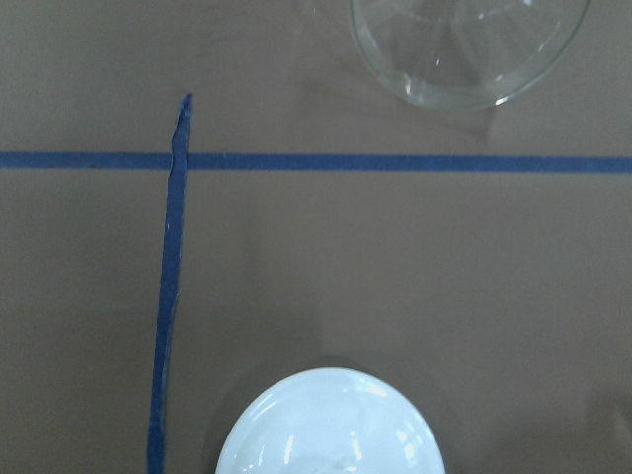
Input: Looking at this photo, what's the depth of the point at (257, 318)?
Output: 0.241 meters
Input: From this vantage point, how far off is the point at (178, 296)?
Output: 0.243 meters
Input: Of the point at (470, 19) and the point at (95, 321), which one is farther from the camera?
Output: the point at (470, 19)
